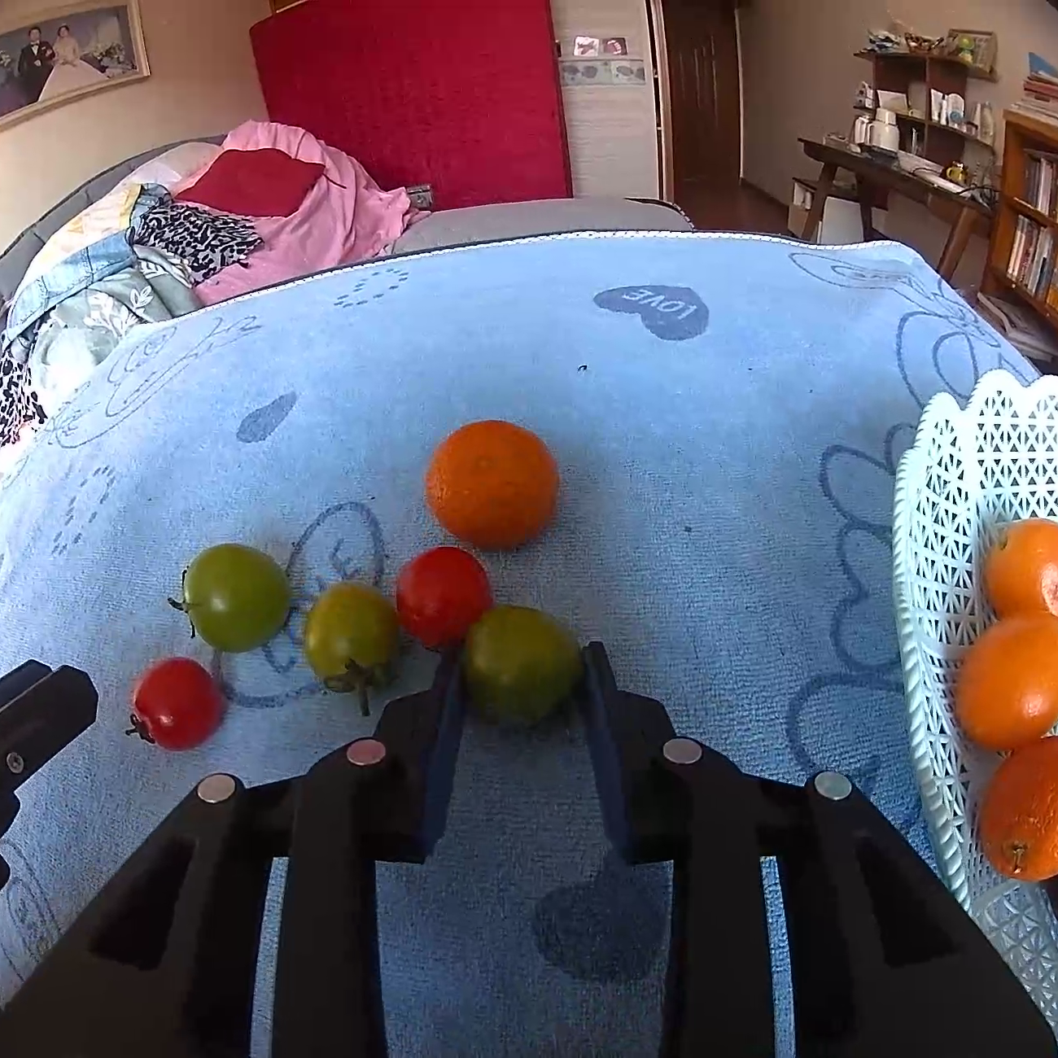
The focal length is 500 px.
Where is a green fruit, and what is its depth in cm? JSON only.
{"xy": [522, 662], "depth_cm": 10.7}
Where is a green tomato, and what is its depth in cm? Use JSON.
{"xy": [233, 585], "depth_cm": 12.8}
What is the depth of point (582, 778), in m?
0.111
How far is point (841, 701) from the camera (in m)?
0.110
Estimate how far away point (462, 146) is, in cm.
214.6
